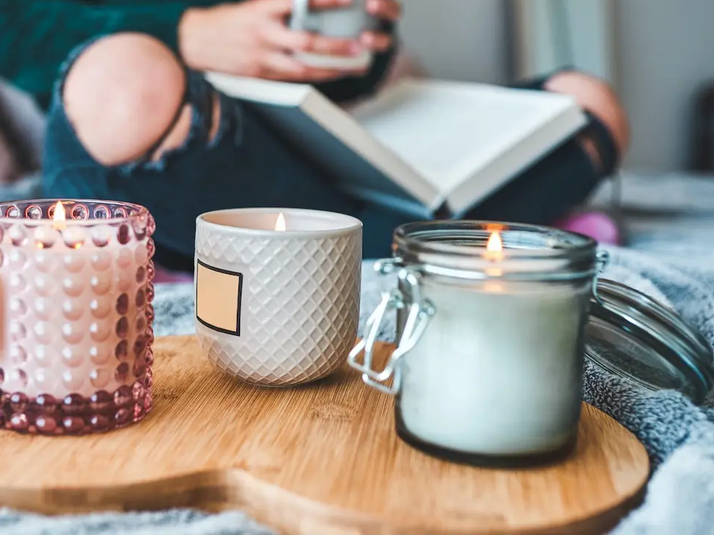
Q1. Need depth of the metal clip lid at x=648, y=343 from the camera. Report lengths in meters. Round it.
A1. 0.56 meters

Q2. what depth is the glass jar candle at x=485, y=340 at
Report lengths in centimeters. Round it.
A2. 50 centimeters

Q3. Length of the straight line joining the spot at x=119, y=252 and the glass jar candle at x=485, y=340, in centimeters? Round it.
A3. 16 centimeters

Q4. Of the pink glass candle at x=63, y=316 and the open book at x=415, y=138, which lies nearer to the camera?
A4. the pink glass candle

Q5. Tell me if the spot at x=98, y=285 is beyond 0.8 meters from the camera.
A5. nope

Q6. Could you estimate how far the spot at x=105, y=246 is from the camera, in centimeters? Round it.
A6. 54 centimeters

